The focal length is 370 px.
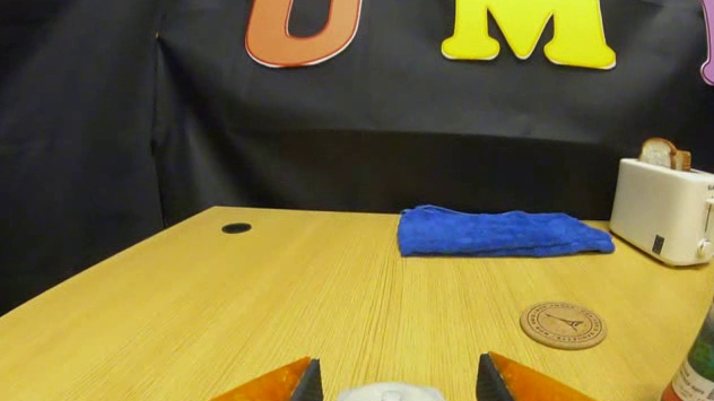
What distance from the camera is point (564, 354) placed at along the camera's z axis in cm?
23.6

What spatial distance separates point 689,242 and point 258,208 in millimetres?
824

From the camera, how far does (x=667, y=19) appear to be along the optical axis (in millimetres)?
418

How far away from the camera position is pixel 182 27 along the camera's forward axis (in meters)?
0.730

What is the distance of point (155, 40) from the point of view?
0.727 m

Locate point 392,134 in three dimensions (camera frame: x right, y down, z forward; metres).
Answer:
(0.064, -0.139, 0.653)

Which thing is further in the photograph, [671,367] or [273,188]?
[273,188]

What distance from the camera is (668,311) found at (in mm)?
264

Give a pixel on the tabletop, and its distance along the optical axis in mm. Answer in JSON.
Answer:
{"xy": [362, 289], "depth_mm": 386}

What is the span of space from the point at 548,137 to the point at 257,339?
0.582m

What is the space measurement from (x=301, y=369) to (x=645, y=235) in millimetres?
555

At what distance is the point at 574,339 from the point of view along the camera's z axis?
250mm

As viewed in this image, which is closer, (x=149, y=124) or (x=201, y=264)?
(x=201, y=264)

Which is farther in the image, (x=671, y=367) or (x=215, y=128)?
(x=215, y=128)

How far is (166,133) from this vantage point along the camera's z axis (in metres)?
0.780

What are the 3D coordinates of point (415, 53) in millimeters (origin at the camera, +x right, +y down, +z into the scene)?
(103, -322, 628)

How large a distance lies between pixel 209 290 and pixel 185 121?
0.590m

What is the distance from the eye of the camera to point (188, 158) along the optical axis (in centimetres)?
80.1
